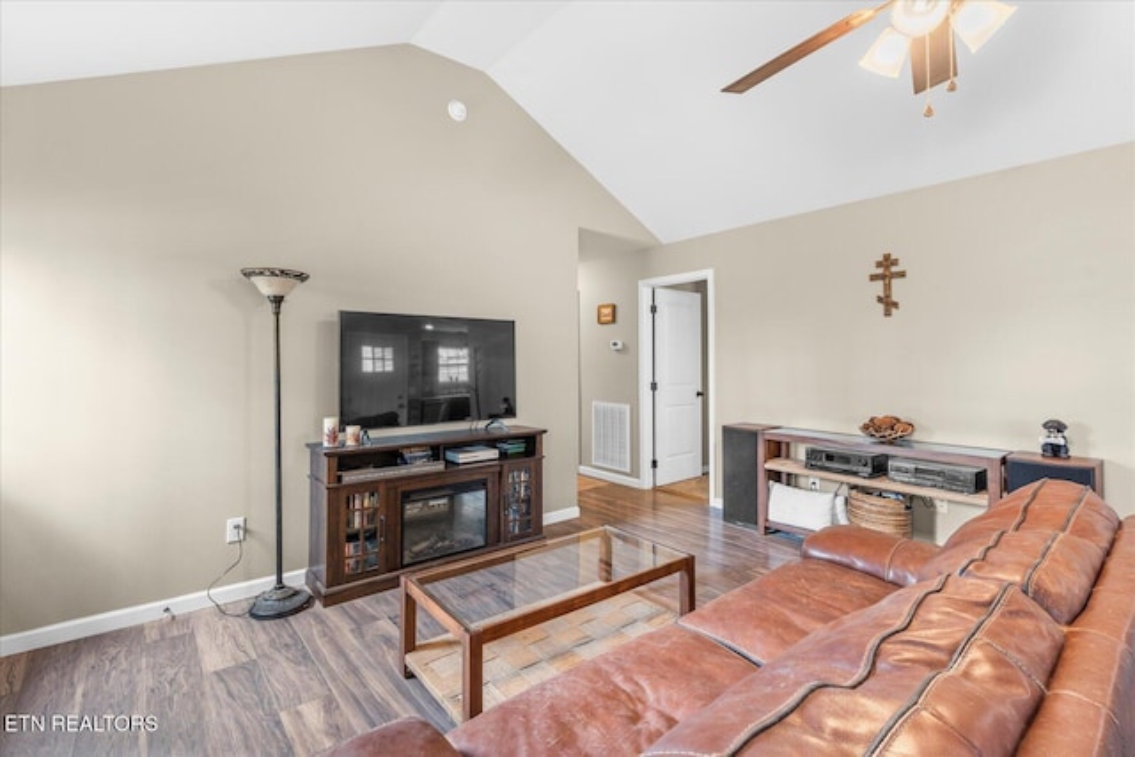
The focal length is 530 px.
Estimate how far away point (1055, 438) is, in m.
2.95
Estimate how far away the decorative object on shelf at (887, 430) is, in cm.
353.3
